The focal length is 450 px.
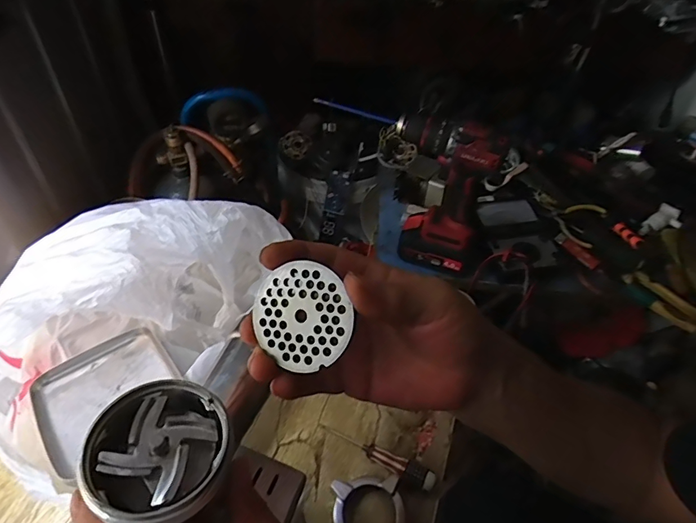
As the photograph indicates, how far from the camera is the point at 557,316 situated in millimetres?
1033

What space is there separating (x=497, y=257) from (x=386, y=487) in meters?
0.411

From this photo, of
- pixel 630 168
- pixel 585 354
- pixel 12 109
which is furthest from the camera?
pixel 585 354

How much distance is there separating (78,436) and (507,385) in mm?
473

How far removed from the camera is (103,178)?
840 millimetres

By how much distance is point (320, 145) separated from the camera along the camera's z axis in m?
1.084

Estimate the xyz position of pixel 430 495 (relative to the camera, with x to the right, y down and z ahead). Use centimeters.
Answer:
(9.3, 26.4, 51.1)

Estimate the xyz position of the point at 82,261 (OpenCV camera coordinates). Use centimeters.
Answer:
(-28.7, 0.0, 48.9)

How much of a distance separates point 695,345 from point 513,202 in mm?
536

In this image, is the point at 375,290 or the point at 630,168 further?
the point at 630,168

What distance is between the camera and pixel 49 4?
0.691 meters

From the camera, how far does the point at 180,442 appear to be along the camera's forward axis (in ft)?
0.730

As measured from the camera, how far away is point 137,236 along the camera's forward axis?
0.521 m

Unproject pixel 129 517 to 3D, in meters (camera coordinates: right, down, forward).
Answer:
(-0.094, 0.109, 0.194)

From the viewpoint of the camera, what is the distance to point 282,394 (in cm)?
25.4

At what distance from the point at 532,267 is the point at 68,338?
2.288 feet

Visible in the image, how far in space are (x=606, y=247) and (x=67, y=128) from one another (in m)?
0.954

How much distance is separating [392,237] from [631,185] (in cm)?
55.6

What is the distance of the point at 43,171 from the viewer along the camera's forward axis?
70.7 centimetres

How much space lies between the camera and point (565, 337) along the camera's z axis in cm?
108.6

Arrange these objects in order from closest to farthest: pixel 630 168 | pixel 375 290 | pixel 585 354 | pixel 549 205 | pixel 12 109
1. pixel 375 290
2. pixel 12 109
3. pixel 549 205
4. pixel 630 168
5. pixel 585 354

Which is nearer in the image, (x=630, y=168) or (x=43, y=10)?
(x=43, y=10)

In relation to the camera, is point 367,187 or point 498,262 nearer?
point 498,262
